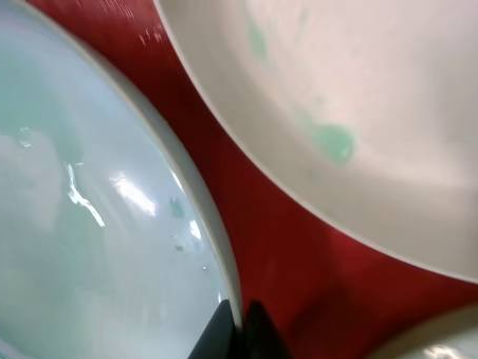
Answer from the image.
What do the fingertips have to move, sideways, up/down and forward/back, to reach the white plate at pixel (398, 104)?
4.0 centimeters right / 5.5 centimeters up / 1.6 centimeters forward
